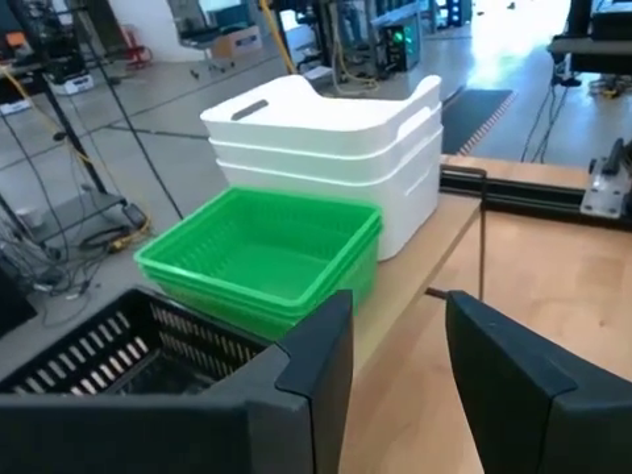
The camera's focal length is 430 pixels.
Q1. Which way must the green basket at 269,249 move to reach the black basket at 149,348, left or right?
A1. left

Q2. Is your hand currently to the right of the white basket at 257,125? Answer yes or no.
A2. Yes.

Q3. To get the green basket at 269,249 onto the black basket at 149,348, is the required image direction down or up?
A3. down

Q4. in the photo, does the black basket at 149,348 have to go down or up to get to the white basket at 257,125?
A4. up

